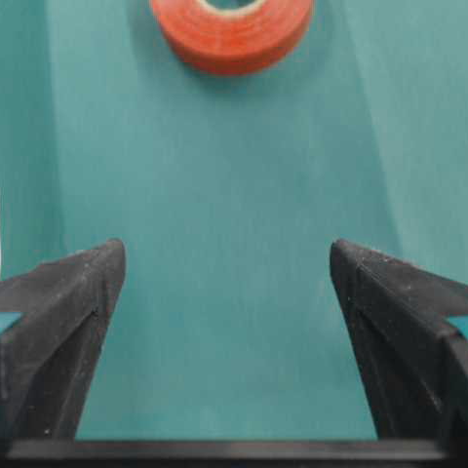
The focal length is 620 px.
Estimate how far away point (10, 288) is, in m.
0.119
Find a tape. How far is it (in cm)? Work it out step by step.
Position in the image: (233, 34)
Opposite edges: (165, 38), (301, 38)
Span in pixels = 301 - 165 = 136 px
True span ≈ 6.0 cm
Distance = focal length · true span / span in pixels = 620 · 6.0 / 136 = 27.4 cm
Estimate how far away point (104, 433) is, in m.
0.252
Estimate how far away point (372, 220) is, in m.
0.262
